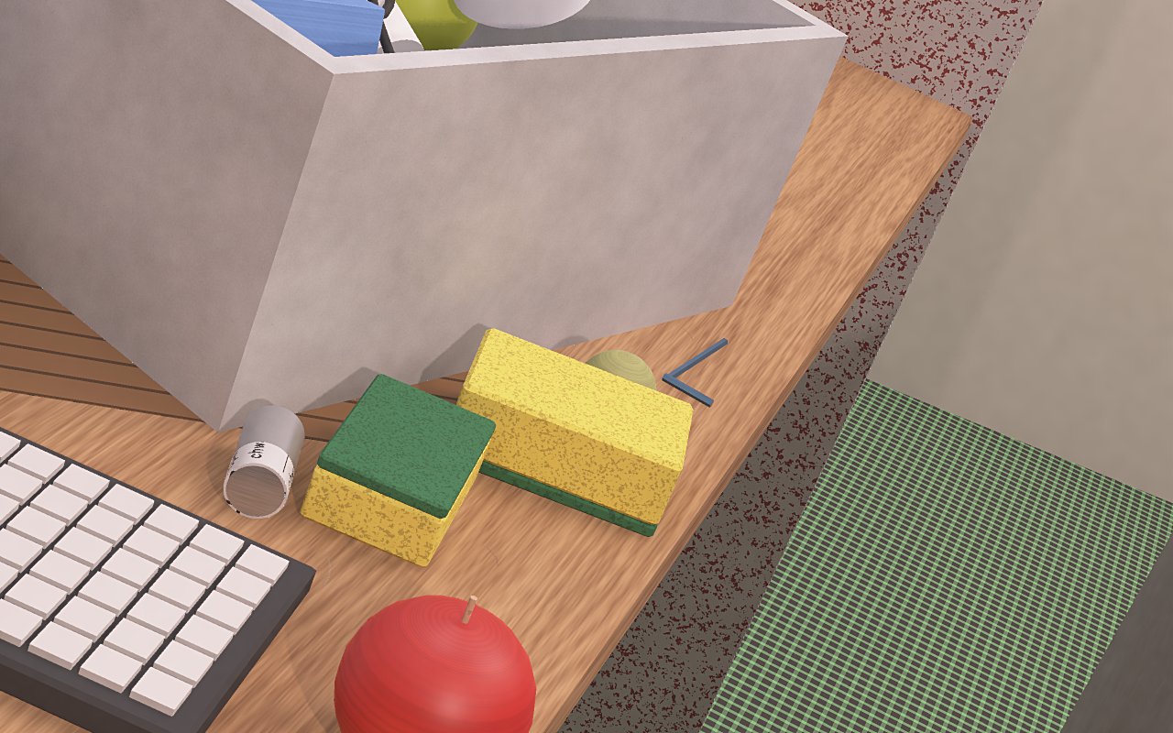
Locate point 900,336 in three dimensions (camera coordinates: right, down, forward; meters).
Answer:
(0.522, -0.050, 3.618)

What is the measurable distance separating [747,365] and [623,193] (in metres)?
0.148

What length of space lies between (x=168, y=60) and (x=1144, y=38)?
2688 millimetres

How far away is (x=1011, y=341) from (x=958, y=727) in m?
0.973

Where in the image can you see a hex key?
(688, 366)

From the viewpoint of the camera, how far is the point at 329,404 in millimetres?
978

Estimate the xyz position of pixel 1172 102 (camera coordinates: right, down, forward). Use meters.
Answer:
(0.913, -0.412, 3.390)

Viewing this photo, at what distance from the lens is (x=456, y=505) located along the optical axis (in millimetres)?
911

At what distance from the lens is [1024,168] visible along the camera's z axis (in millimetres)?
3470

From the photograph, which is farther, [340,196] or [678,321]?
[678,321]

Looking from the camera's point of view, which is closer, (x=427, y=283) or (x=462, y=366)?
(x=427, y=283)

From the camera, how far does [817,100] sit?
118.0 centimetres

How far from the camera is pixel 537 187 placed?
3.318 feet

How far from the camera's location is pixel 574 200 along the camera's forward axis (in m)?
1.043

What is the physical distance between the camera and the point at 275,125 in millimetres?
876

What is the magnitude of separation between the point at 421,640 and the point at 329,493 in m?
0.159

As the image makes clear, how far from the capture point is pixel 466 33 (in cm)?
120.6

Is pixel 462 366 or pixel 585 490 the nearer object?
pixel 585 490
